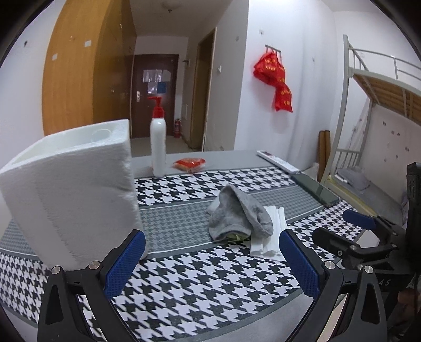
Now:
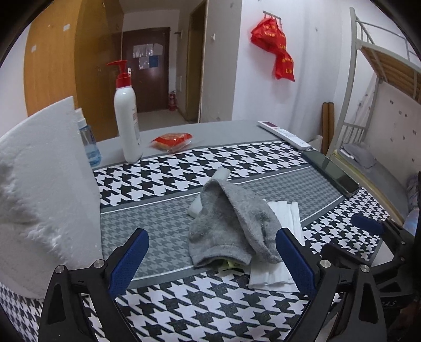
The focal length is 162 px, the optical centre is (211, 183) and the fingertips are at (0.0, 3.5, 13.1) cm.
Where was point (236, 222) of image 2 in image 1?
[241, 211]
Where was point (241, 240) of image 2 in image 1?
[244, 222]
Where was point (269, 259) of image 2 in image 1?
[262, 232]
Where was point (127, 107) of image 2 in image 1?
[161, 134]
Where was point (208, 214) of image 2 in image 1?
[223, 207]
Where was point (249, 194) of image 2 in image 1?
[249, 196]
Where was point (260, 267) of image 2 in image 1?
[257, 242]
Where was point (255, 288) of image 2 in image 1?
[254, 255]
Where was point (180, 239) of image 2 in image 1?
[202, 226]
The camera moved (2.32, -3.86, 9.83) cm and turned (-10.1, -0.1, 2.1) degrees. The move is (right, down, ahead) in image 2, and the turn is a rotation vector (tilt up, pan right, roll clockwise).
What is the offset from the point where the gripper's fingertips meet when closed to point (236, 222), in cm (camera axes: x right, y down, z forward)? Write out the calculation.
Match in image 1: (241, 211)
Lens distortion: small
Corrected for the turn = (241, 211) rotated by (10.1, 0.1, -2.1) degrees = (241, 181)
Disparity in y = 181 - 222 = -41 px
Pixels from centre = 181 - 183 = -2 px
Depth = (focal length * move down - pixels from centre * move ahead) / disparity = (162 * (-3.86) - (-2) * 9.83) / (-41) = (-625.32 - (-19.66)) / (-41) = -605.66 / (-41) = 14.8 cm
Right of the camera = (x - centre x) * depth / focal length = (236 - 211) * 14.8 / 162 = 2.3 cm
Down from the camera = (y - centre y) * depth / focal length = (222 - 183) * 14.8 / 162 = 3.6 cm
From the fingertips = (right, down, depth) - fingertips = (2.3, 3.6, 14.8) - (0.0, 3.5, 13.1) = (2.3, 0.1, 1.7) cm
Would the fingertips close on that exact spot? no
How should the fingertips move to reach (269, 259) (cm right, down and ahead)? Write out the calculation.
Match in image 1: (262, 232)
Lens distortion: too large to triangulate
Estimated depth ≈ 12.4 cm
Right of the camera ≈ 5.1 cm
Down from the camera ≈ 6.7 cm
From the fingertips = (right, down, depth) - fingertips = (5.1, 6.7, 12.4) - (0.0, 3.5, 13.1) = (5.1, 3.2, -0.7) cm
Would the fingertips close on that exact spot? no
